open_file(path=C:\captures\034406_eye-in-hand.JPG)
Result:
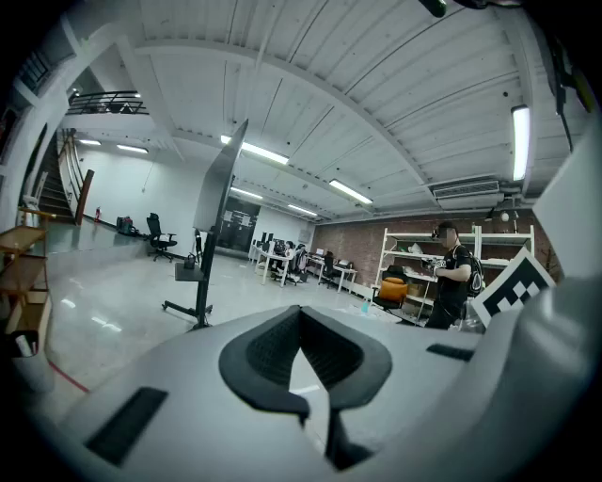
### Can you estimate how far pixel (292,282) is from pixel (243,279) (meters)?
approx 1.52 meters

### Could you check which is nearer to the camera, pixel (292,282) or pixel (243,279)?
Closer: pixel (243,279)

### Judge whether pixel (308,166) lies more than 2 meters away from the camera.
Yes

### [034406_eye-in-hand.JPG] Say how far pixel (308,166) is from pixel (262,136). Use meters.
approx 1.16 meters

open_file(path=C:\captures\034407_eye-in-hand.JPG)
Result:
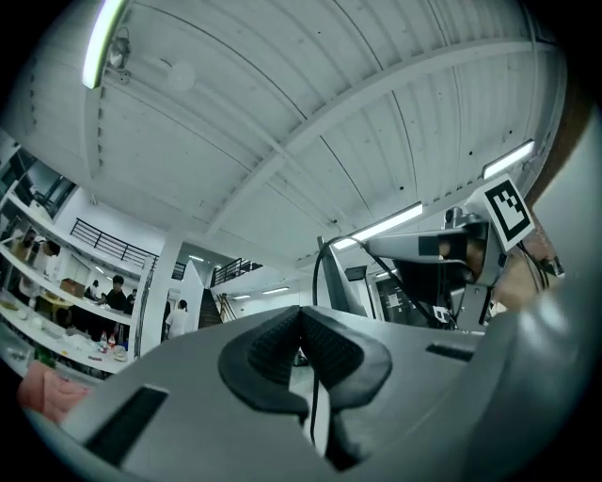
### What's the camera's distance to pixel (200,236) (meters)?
Its depth is about 1.82 meters.

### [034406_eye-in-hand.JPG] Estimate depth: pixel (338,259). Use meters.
About 5.44 meters from the camera.

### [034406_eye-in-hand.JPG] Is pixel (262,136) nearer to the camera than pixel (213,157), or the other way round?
Going with pixel (262,136).

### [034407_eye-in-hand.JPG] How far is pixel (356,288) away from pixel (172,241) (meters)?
~3.81 meters

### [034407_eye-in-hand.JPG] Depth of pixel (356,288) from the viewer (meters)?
Roughly 3.37 meters from the viewpoint.

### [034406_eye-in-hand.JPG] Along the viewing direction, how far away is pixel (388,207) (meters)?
Approximately 3.91 meters.

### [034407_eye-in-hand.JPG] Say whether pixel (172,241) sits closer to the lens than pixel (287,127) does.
No

